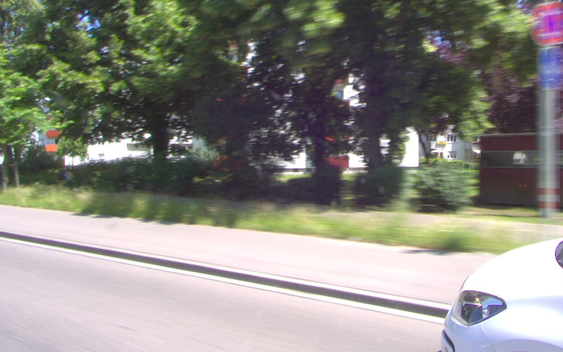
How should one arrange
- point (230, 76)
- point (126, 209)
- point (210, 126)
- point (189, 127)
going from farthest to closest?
point (230, 76)
point (189, 127)
point (210, 126)
point (126, 209)

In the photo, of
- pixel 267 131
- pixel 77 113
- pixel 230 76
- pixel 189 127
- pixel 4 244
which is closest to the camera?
pixel 4 244

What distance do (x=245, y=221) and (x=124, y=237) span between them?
238cm

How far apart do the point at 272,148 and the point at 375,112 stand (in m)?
3.72

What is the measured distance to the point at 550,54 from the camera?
5661mm

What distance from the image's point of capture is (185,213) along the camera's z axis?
33.6 feet

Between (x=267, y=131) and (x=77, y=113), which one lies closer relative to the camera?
(x=267, y=131)

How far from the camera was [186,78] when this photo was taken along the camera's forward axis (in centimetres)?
1718

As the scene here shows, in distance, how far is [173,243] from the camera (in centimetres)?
772

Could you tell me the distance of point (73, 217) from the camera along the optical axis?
11.5m

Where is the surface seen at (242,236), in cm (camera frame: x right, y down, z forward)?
(-73, 111, 811)

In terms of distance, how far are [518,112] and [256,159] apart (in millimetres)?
14414

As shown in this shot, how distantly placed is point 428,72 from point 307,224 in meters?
8.92

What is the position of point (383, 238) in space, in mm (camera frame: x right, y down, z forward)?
(1785, 1055, 7175)

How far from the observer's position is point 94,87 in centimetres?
1829

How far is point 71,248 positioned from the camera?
8.16 m

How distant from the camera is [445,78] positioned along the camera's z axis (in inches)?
615

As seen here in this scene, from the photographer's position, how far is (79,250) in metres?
7.95

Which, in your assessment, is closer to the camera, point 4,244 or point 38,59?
point 4,244

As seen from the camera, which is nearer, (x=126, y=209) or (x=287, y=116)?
(x=126, y=209)

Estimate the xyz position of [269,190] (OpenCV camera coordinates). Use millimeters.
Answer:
(-378, 485, 14419)

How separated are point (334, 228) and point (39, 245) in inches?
224

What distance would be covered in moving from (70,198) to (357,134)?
42.5ft
